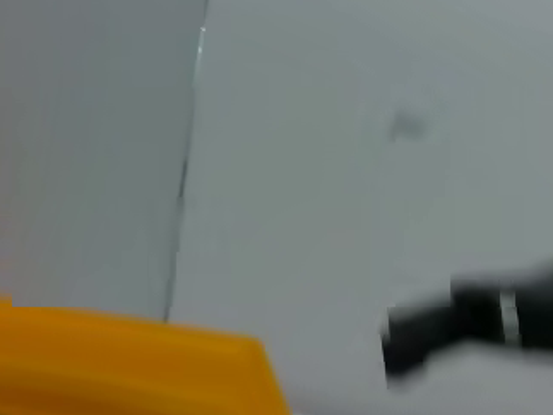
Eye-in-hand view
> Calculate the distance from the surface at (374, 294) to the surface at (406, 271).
Approx. 0.035 meters.
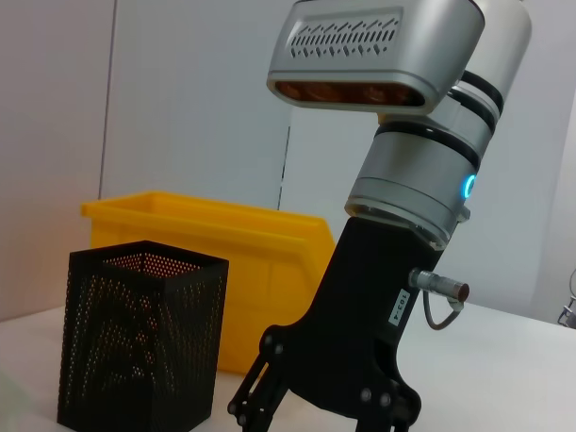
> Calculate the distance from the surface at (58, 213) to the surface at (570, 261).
Approx. 2.276 meters.
